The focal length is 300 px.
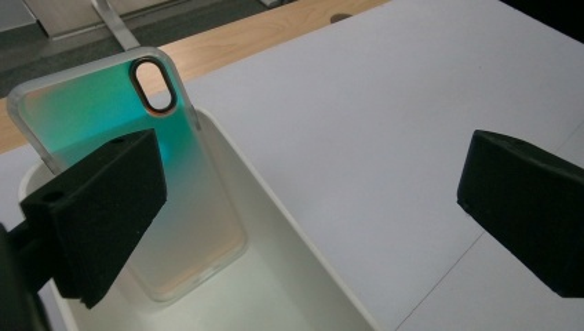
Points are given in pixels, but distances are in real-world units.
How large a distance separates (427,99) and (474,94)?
0.065 metres

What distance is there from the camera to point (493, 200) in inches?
3.01

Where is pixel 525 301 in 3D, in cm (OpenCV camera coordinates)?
(17.6, 10.2, 22.4)

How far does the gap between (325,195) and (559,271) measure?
0.200 meters

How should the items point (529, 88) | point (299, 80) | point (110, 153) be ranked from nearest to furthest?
point (110, 153)
point (299, 80)
point (529, 88)

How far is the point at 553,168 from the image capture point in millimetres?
63

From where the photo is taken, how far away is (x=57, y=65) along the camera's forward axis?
1.237m

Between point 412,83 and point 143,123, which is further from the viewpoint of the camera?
point 412,83

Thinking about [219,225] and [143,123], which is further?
[219,225]

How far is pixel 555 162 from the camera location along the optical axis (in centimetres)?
6.6

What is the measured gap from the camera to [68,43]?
1322 mm

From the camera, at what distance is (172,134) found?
0.561ft

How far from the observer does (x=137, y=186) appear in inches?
2.97

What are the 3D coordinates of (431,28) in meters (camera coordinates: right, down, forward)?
(0.203, -0.200, 0.433)

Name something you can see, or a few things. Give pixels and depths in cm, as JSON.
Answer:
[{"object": "phone case", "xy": [190, 210], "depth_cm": 19.7}, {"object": "white bin", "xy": [289, 228], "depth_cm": 14.4}]

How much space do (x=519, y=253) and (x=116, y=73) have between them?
170 millimetres

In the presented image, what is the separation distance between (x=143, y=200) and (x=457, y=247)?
0.248m

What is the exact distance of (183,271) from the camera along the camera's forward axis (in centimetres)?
21.0
